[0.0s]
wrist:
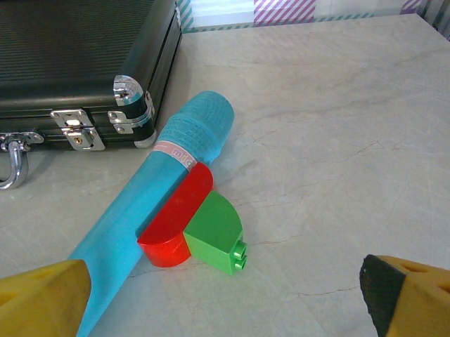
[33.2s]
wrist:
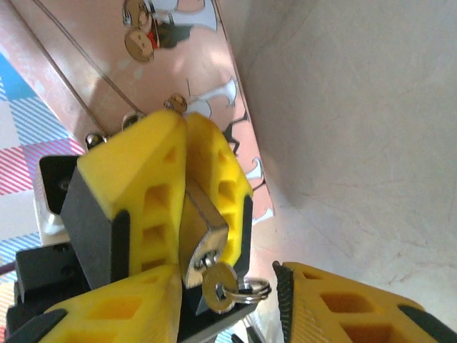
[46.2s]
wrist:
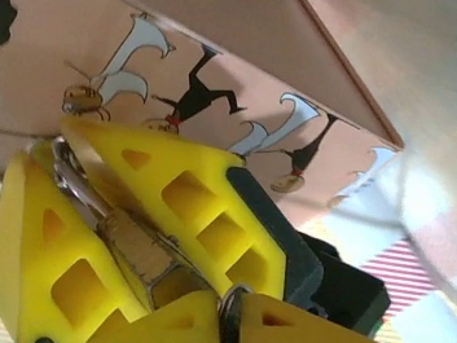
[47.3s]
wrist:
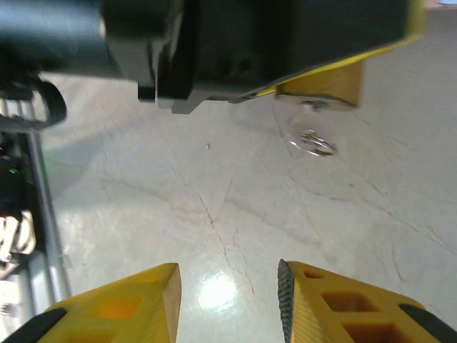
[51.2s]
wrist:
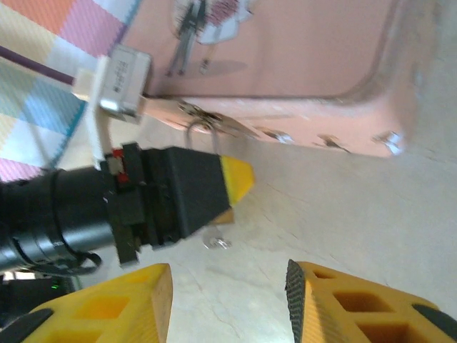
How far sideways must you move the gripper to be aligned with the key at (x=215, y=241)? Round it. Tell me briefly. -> From here, 1 cm to the left.
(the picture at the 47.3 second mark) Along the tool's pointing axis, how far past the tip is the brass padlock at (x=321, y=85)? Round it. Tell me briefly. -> The brass padlock at (x=321, y=85): 3 cm.
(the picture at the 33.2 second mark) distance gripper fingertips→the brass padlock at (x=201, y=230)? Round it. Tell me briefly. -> 2 cm, roughly.
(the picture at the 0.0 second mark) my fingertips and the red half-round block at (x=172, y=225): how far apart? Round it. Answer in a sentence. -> Distance is 7 cm.
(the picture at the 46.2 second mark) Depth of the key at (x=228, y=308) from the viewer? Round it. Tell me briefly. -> Maybe 8 cm.
